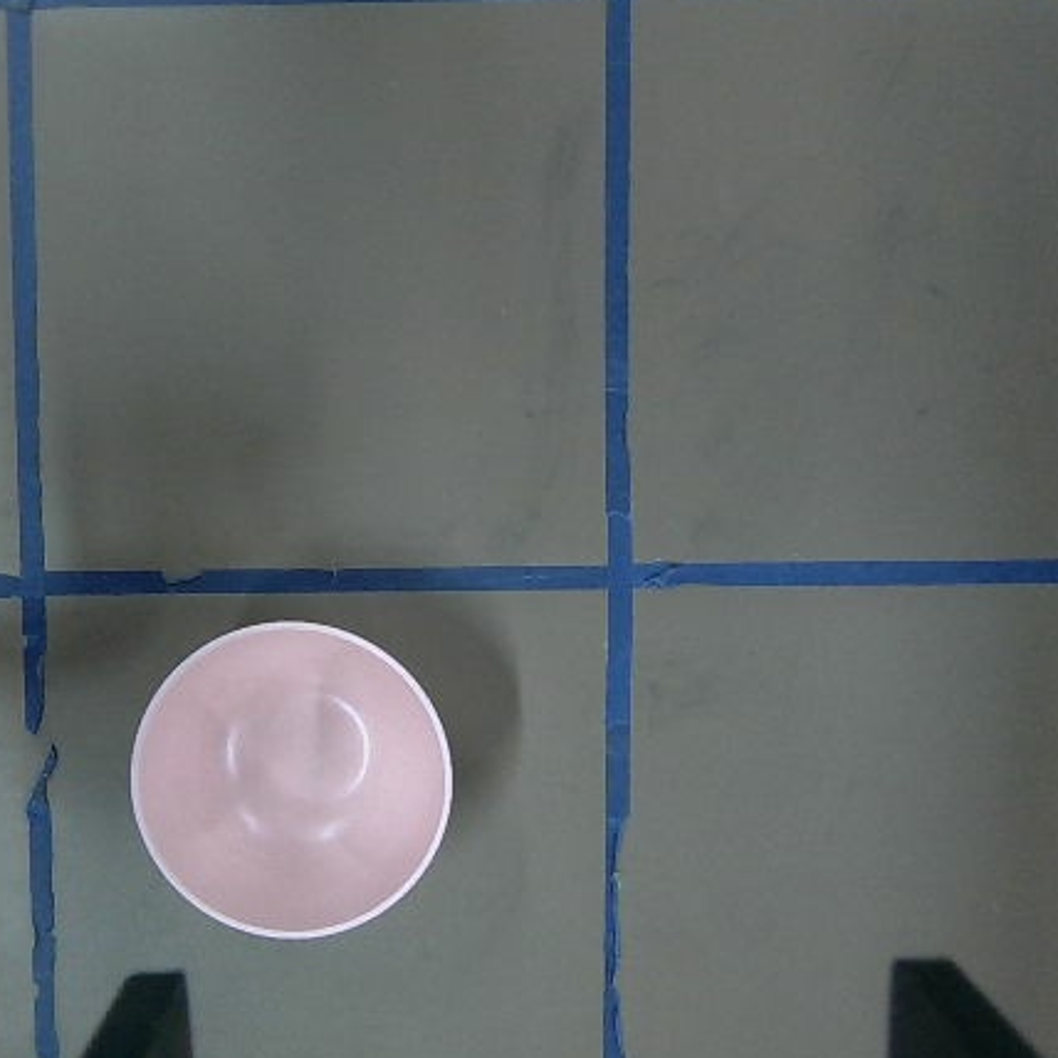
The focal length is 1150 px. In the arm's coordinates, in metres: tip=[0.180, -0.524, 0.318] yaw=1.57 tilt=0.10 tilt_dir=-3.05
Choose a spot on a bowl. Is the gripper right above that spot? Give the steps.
Bowl: at (290, 767)
Going straight down, the gripper lands at: (491, 715)
Offset right in the picture ≈ -0.084 m
Offset up in the picture ≈ -0.019 m
Picture right, in the arm's axes = (cos(yaw), sin(yaw)) = (cos(1.57), sin(1.57)) = (0.001, 1.000)
Picture up, in the arm's axes = (-sin(yaw), cos(yaw)) = (-1.000, 0.001)
Move = offset right × picture right + offset up × picture up = -0.084 × (0.001, 1.000) + (-0.019) × (-1.000, 0.001) = (0.019, -0.084) m
Target = tip + move = (0.180, -0.524) + (0.019, -0.084) = (0.199, -0.608) m
Distance to move = √(0.019² + (-0.084)²) = 0.086 m
Lined up (within 0.02 m)? 0.086 ≥ 0.02, so no
